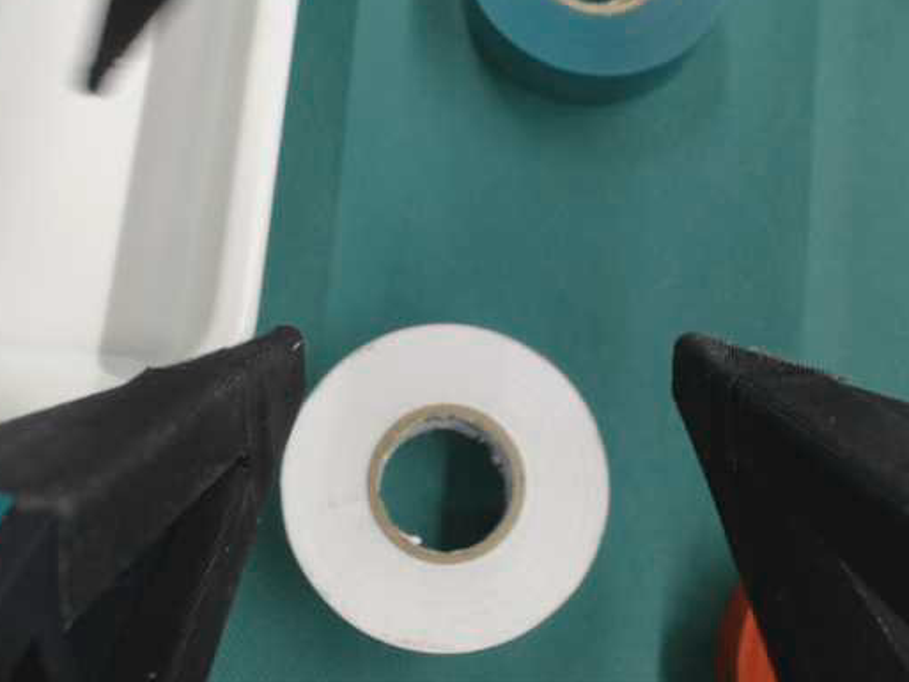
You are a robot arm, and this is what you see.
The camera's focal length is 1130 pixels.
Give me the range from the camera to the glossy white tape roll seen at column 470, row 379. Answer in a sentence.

From the viewpoint of this photo, the glossy white tape roll seen at column 470, row 379 is 26.6 centimeters away.

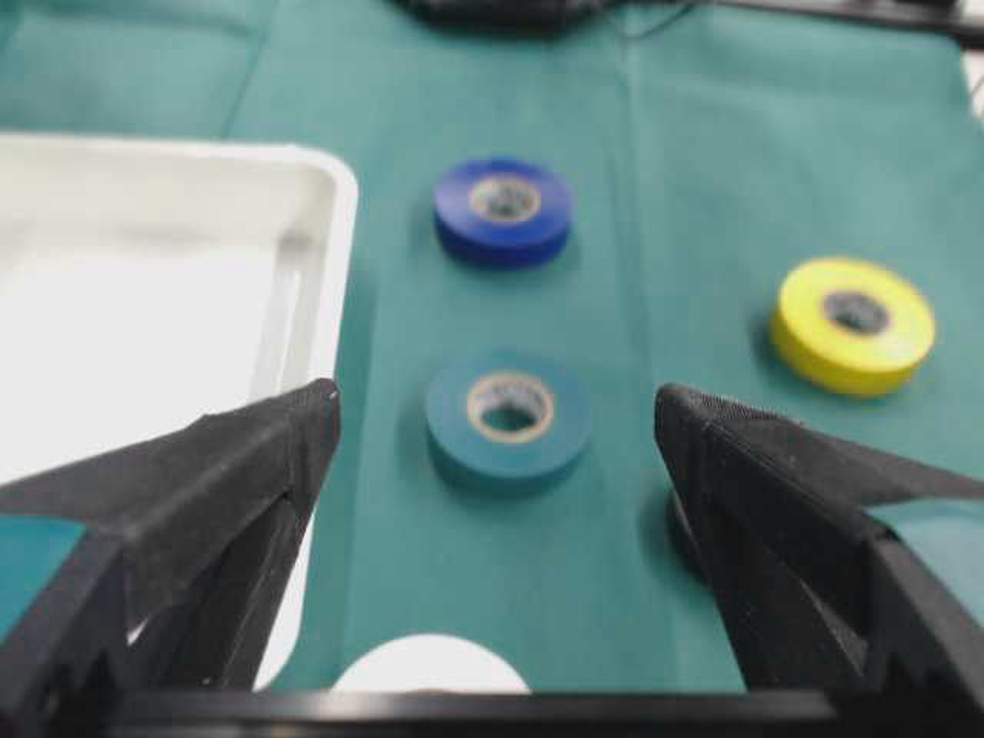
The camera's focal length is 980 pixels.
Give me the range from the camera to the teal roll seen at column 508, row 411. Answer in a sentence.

From the viewpoint of this photo, the teal roll seen at column 508, row 411 is 44.3 centimeters away.

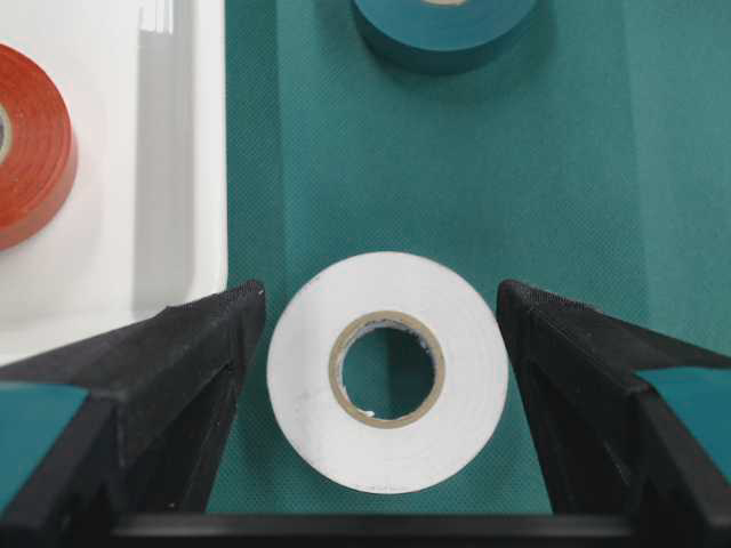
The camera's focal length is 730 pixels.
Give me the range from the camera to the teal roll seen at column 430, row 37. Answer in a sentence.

From the viewpoint of this photo, the teal roll seen at column 430, row 37 is 25.5 centimeters away.

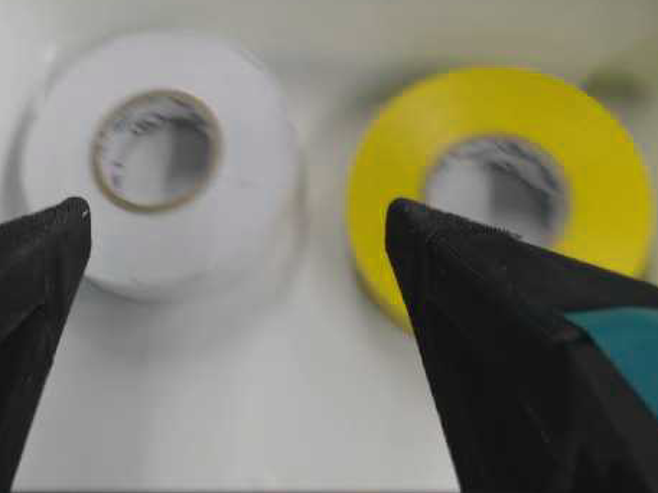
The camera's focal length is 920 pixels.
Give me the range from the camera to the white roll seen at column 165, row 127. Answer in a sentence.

From the viewpoint of this photo, the white roll seen at column 165, row 127 is 26.1 centimeters away.

